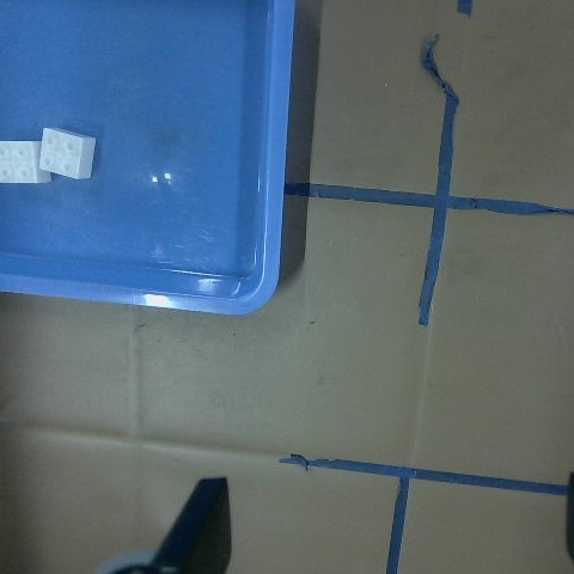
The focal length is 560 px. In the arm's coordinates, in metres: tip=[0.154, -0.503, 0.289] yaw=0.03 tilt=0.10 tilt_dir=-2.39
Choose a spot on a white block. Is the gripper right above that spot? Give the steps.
White block: pixel (66, 150)
Spot straight below the gripper: (397, 293)
Offset right in the picture ≈ -0.252 m
Offset up in the picture ≈ 0.119 m
Picture right, in the arm's axes = (cos(yaw), sin(yaw)) = (cos(0.03), sin(0.03)) = (1.000, 0.030)
Picture up, in the arm's axes = (-sin(yaw), cos(yaw)) = (-0.030, 1.000)
Move = offset right · picture right + offset up · picture up = -0.252 · (1.000, 0.030) + 0.119 · (-0.030, 1.000) = (-0.256, 0.111) m
Target = tip + move = (0.154, -0.503) + (-0.256, 0.111) = (-0.102, -0.392) m
Length of the move = √((-0.256)² + 0.111²) = 0.279 m
Lined up (within 0.02 m)? 0.279 ≥ 0.02, so no
